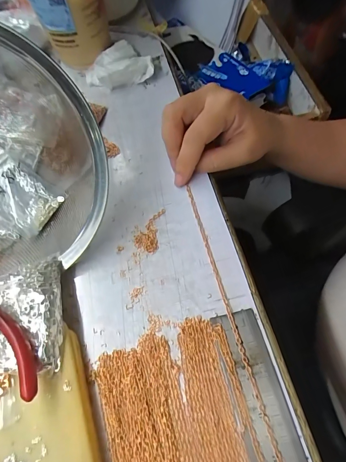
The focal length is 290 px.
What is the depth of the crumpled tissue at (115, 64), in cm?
30.7
